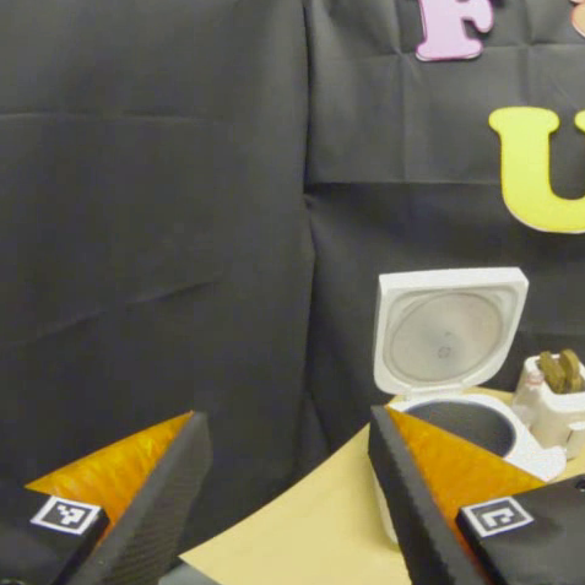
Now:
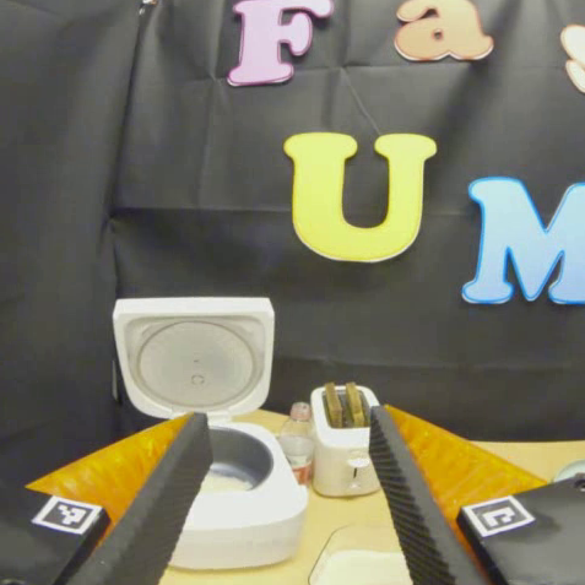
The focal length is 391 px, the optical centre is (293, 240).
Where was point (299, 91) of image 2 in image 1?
[491, 67]
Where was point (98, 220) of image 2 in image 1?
[298, 195]
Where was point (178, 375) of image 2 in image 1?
[426, 349]
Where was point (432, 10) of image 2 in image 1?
out of view
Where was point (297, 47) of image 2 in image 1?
[481, 24]
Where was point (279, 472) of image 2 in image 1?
[522, 438]
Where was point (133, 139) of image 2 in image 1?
[323, 114]
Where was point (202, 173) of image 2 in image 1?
[407, 147]
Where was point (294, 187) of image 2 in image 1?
[502, 160]
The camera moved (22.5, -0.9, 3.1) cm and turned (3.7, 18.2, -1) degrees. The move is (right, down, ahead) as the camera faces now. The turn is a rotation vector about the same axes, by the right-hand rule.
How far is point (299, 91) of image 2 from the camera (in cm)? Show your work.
Same point in image 1: (491, 67)
Lens distortion: too large to triangulate
Estimated depth ≈ 94.9 cm
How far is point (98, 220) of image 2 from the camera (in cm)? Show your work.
Same point in image 1: (298, 195)
Lens distortion: too large to triangulate
Estimated depth ≈ 102.9 cm
